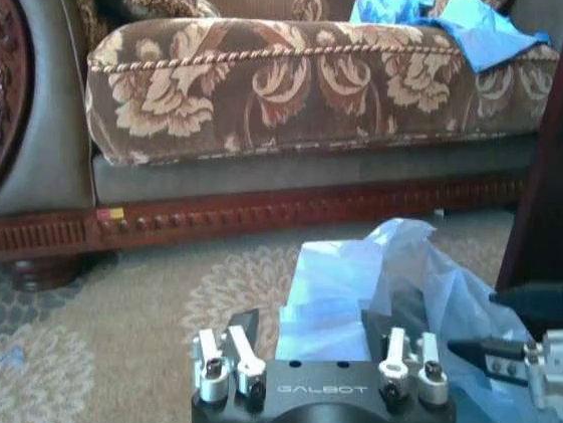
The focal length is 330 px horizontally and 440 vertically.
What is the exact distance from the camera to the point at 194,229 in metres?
0.837

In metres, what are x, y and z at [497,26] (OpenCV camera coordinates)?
(0.707, -0.454, 1.036)

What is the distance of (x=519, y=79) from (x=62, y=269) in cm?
126.4

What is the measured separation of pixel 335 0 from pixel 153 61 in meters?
0.872

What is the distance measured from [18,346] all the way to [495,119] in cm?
122.3

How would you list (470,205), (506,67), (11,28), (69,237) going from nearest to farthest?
(11,28)
(69,237)
(506,67)
(470,205)

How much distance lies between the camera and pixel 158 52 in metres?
0.669

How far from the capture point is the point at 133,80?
0.658 meters

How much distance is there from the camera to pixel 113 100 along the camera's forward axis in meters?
0.655

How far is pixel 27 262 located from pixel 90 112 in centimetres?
34.0

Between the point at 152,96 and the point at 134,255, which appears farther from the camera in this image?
the point at 134,255

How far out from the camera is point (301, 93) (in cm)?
74.2

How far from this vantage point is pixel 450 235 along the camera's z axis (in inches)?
42.16

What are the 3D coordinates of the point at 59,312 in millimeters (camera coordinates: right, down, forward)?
(-503, 173, 758)

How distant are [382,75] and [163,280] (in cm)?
67.4

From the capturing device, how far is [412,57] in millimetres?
800

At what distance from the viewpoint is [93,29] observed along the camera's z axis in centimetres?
71.0

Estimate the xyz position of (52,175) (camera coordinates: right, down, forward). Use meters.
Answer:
(-0.495, -0.059, 0.725)

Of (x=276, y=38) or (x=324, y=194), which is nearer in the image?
(x=276, y=38)

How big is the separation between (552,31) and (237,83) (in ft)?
3.379

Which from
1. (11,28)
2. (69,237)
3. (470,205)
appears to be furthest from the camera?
(470,205)

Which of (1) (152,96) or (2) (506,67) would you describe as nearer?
(1) (152,96)

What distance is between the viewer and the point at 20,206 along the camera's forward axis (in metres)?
0.732
